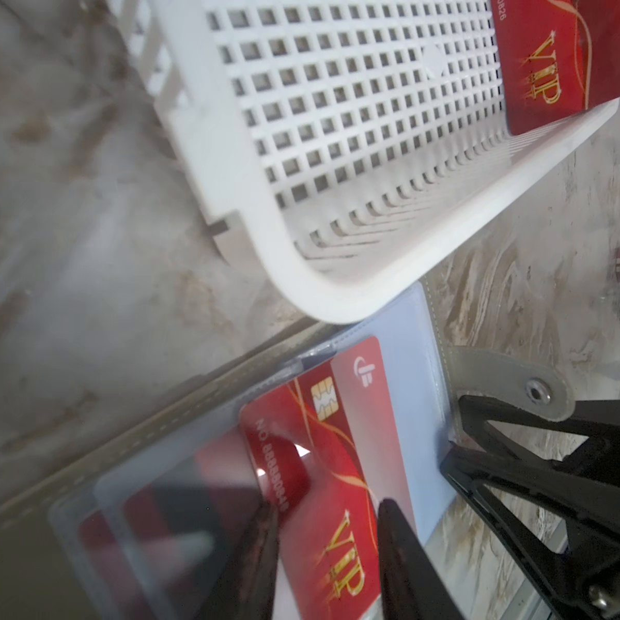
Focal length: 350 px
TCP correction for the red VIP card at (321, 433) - left: 2 millimeters / up: 6 millimeters
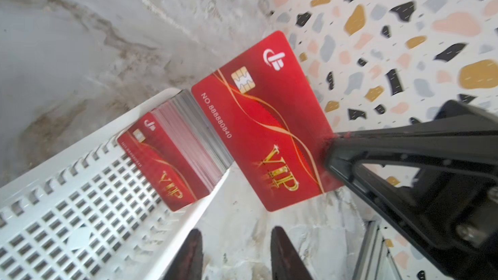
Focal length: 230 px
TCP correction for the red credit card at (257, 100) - right: 10 millimeters / up: 41 millimeters
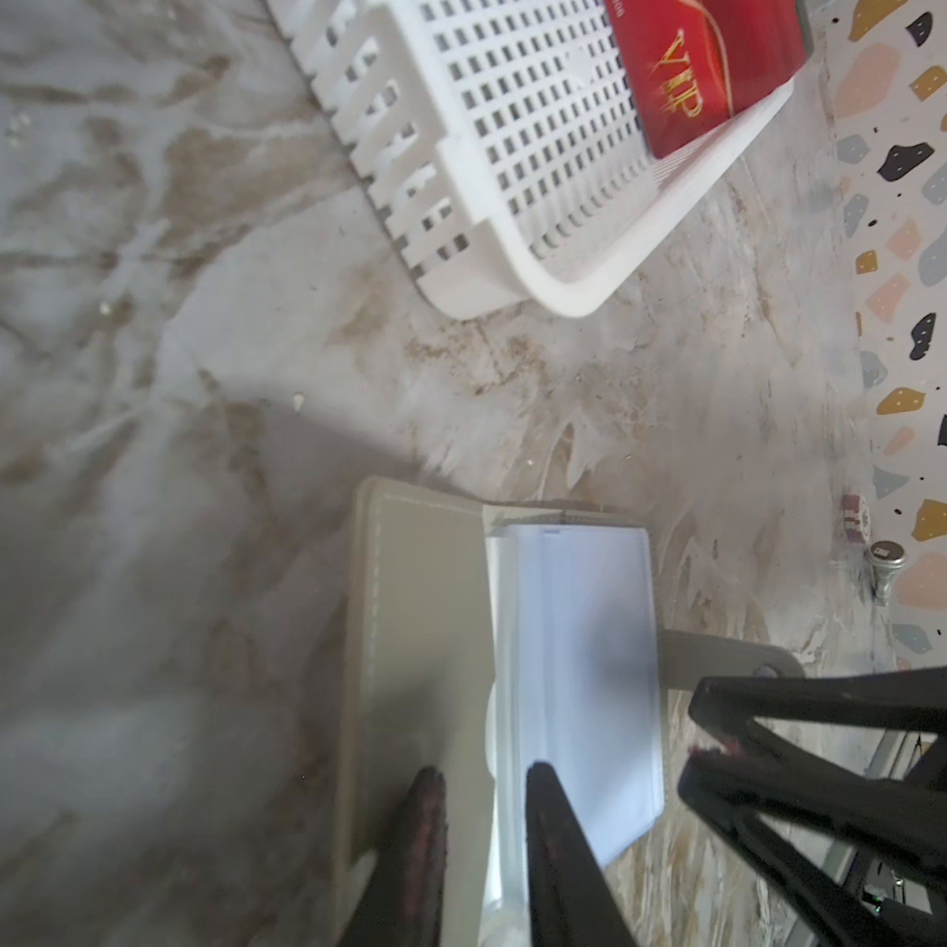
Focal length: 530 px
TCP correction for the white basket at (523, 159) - right: 12 millimeters / up: 100 millimeters
